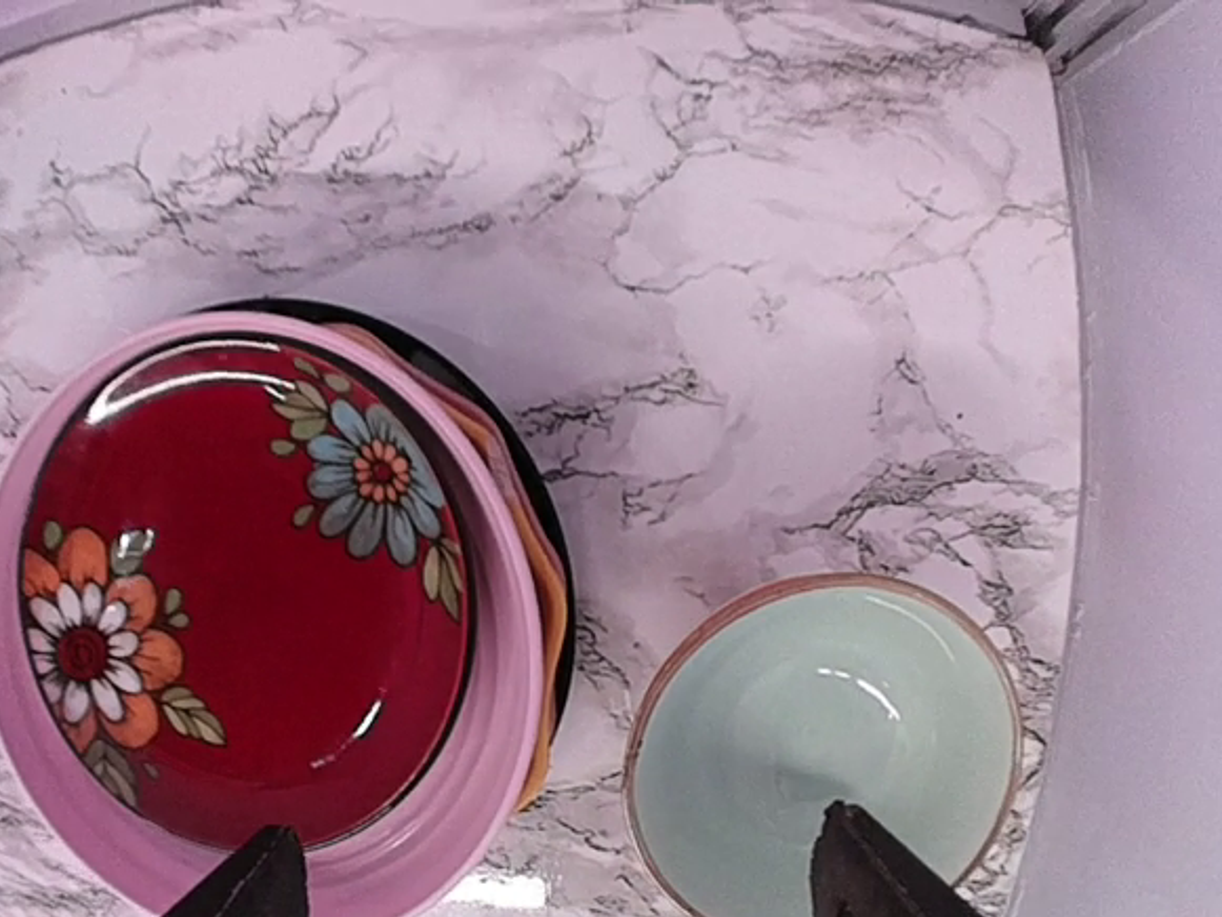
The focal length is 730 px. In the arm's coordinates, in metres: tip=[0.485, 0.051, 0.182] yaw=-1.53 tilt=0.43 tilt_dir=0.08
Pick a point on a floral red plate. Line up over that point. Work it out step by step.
Floral red plate: pixel (249, 604)
Going straight down, the gripper lands at: (560, 676)
Offset right in the image ~ -0.094 m
Offset up in the image ~ 0.016 m
Image right, in the arm's axes = (cos(yaw), sin(yaw)) = (cos(-1.53), sin(-1.53)) = (0.041, -0.999)
Image up, in the arm's axes = (-sin(yaw), cos(yaw)) = (0.999, 0.041)
Move = offset right * image right + offset up * image up = -0.094 * (0.041, -0.999) + 0.016 * (0.999, 0.041) = (0.012, 0.095) m
Target = tip + move = (0.485, 0.051) + (0.012, 0.095) = (0.497, 0.146) m
Distance to move = sqrt(0.012**2 + 0.095**2) = 0.096 m
Lined up before the move (within 0.02 m)? 0.096 >= 0.02, so no
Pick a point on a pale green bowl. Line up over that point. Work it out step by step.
Pale green bowl: pixel (827, 688)
Going straight down, the gripper lands at: (560, 676)
Offset right in the image ~ 0.084 m
Offset up in the image ~ -0.011 m
Image right, in the arm's axes = (cos(yaw), sin(yaw)) = (cos(-1.53), sin(-1.53)) = (0.041, -0.999)
Image up, in the arm's axes = (-sin(yaw), cos(yaw)) = (0.999, 0.041)
Move = offset right * image right + offset up * image up = 0.084 * (0.041, -0.999) + (-0.011) * (0.999, 0.041) = (-0.008, -0.084) m
Target = tip + move = (0.485, 0.051) + (-0.008, -0.084) = (0.477, -0.033) m
Distance to move = sqrt((-0.008)**2 + (-0.084)**2) = 0.084 m
Lined up before the move (within 0.02 m)? 0.084 >= 0.02, so no
